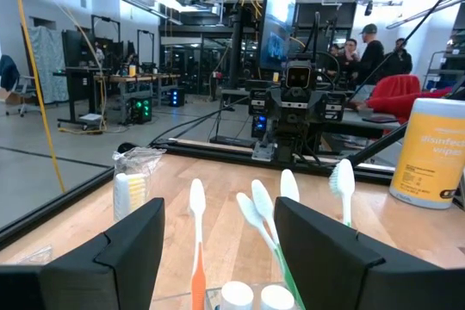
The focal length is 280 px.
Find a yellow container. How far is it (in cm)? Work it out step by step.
Position in the image: (432, 160)
Edge pixels: (419, 206), (449, 100)
Size in pixels = sqrt((449 - 419)**2 + (206 - 100)**2) = 110 px
Physical size ~ 21.2 cm
Depth = focal length * physical size / size in pixels = 280 * 21.2 / 110 = 54.0 cm
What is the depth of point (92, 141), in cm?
391.2
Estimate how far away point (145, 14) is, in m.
5.687
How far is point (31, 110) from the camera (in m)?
5.486
